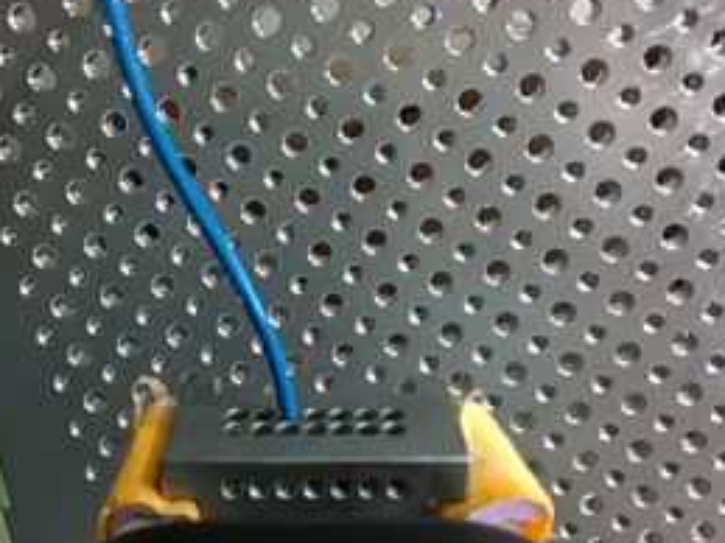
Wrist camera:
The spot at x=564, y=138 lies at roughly 293 millimetres from the camera.
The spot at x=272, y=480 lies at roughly 118 millimetres from the camera.
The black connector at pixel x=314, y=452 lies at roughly 119 millimetres from the camera.
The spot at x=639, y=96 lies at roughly 289 millimetres from the camera.
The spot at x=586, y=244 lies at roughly 303 millimetres from the camera.
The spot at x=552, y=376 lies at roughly 317 millimetres from the camera.
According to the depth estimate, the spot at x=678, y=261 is 305 millimetres from the camera.
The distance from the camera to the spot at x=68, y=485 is 333 millimetres.
